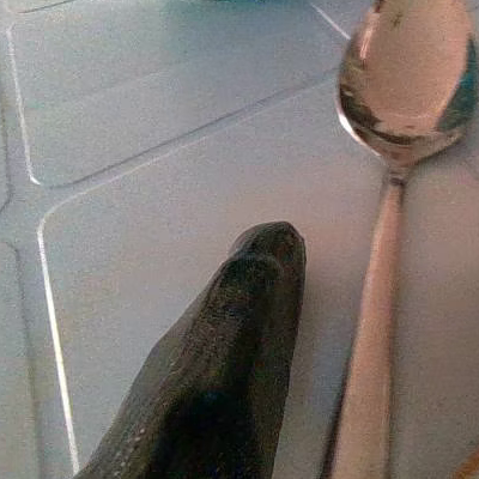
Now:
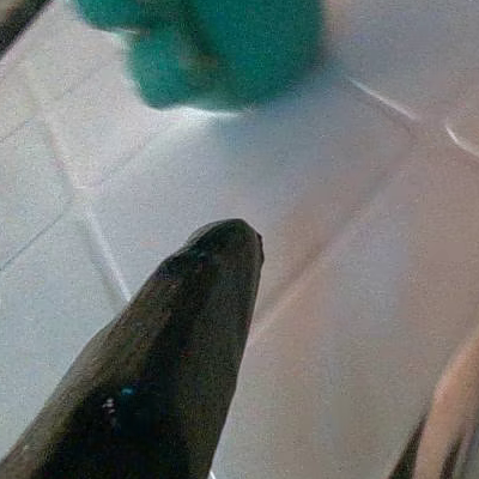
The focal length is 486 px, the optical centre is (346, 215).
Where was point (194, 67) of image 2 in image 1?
out of view
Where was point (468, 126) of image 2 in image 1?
hidden
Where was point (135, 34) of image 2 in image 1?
out of view
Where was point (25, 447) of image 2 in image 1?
on the gripper
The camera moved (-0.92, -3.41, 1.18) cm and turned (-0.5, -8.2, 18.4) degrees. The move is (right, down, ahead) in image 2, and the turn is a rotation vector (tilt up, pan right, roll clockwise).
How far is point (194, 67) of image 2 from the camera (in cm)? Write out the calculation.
Same point in image 1: out of view, so can't triangulate
Estimated depth ≈ 14.9 cm
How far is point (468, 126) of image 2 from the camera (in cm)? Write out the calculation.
Same point in image 1: hidden, so can't triangulate
Estimated depth ≈ 14.3 cm
